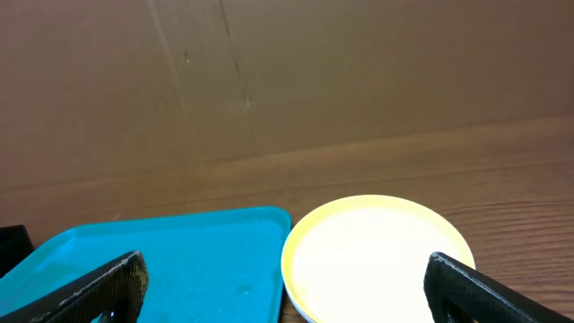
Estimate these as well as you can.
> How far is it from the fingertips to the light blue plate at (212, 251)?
About 0.323 m from the light blue plate.
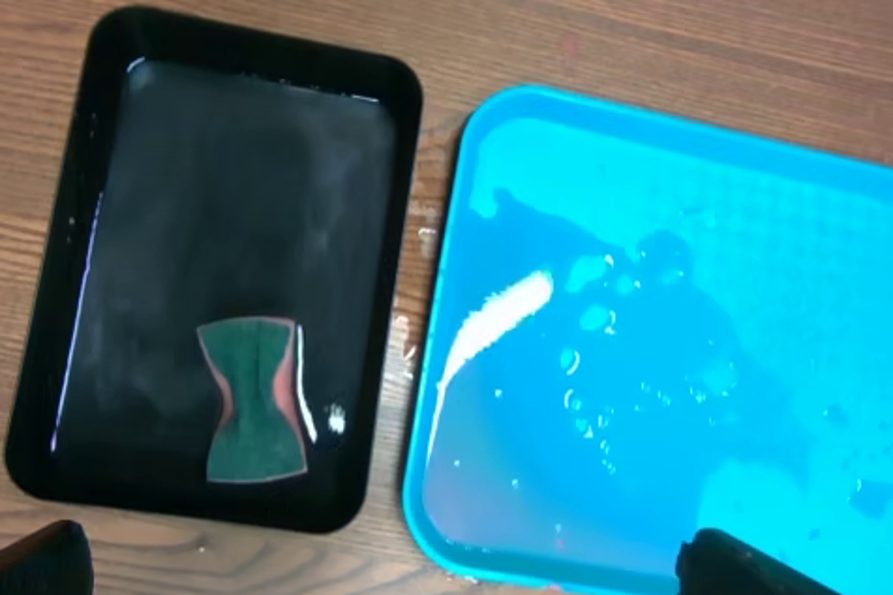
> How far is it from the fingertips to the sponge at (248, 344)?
About 0.250 m from the sponge.
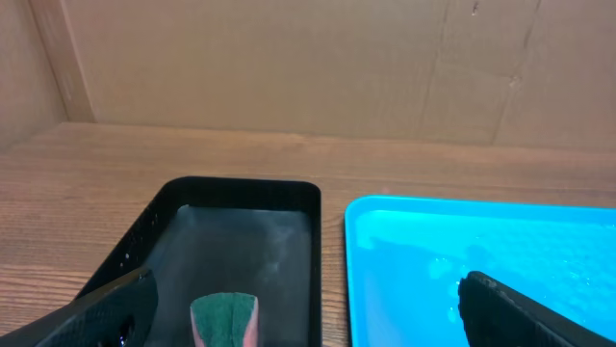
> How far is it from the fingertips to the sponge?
About 0.172 m from the sponge.
